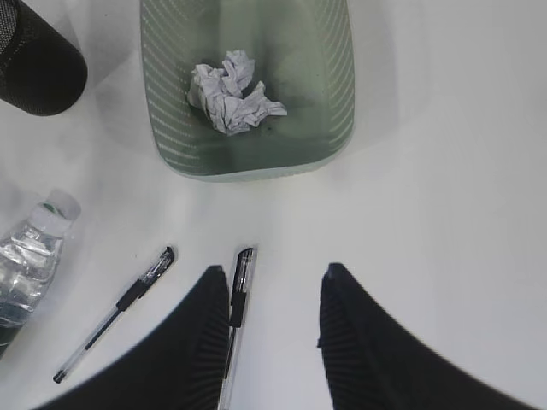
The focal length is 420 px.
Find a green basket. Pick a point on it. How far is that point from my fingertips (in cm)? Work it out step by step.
Where the fingertips would meet: at (271, 276), depth ~ 12.1 cm
Green basket: at (299, 43), depth ~ 39.7 cm
Forward = object depth - fingertip depth = 39.7 - 12.1 = 27.6 cm
Right of the fingertips ~ 2.4 cm
Down from the fingertips ~ -16.2 cm
Straight-line distance = sqrt(forward**2 + right**2 + down**2) = sqrt(27.6**2 + 2.4**2 + (-16.2)**2) = 32.1 cm
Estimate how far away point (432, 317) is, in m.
0.358
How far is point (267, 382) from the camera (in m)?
0.362
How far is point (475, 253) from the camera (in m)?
0.363
